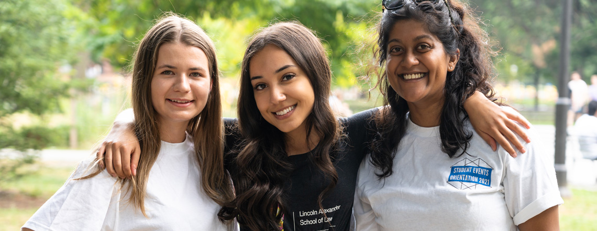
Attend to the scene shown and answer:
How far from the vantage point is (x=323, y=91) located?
2605 millimetres

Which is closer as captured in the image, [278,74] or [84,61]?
[278,74]

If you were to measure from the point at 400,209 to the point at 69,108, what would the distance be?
52.6ft

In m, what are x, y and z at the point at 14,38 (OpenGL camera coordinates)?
(-4.54, 1.24, -7.39)

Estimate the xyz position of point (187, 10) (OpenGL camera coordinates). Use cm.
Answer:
(-154, 145, -641)

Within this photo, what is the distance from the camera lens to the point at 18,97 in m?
7.61

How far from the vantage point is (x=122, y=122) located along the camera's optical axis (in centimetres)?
246

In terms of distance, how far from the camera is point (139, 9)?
665cm

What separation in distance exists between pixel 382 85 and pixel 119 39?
658 centimetres

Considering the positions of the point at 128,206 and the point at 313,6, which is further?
the point at 313,6

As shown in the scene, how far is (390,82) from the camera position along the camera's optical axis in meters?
2.42

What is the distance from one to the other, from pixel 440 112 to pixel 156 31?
1.54 meters

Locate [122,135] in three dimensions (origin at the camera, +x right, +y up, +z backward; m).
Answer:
(-0.89, -0.10, -2.34)

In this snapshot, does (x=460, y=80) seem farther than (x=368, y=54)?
No

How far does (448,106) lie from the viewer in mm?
2340

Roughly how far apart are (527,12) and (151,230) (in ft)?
34.5

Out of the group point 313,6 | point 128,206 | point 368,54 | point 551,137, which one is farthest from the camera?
point 551,137

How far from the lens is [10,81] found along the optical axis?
24.7 ft

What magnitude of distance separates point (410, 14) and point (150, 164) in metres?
1.49

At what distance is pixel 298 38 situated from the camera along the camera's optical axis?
8.18 ft

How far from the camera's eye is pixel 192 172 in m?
2.47

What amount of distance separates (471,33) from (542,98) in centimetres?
1661

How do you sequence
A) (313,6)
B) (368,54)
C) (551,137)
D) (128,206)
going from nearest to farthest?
1. (128,206)
2. (368,54)
3. (313,6)
4. (551,137)
